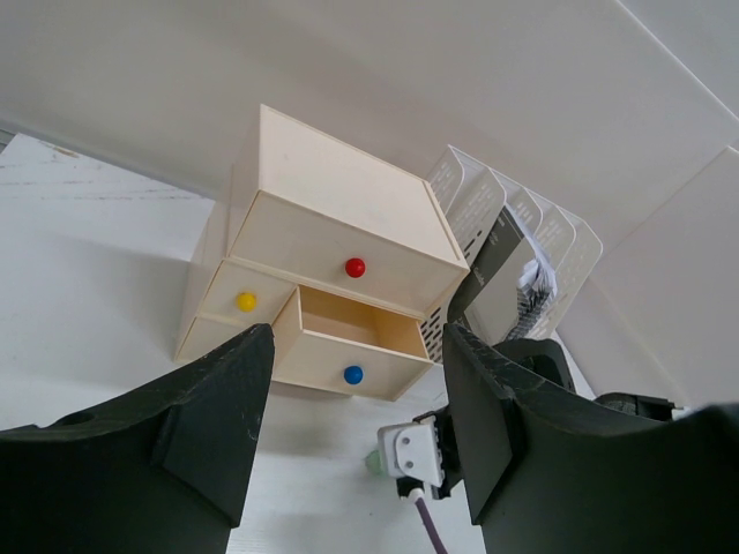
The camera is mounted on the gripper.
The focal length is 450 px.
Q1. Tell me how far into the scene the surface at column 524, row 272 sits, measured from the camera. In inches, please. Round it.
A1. 21 inches or so.

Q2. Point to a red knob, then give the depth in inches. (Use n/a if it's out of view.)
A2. column 356, row 267, 17 inches

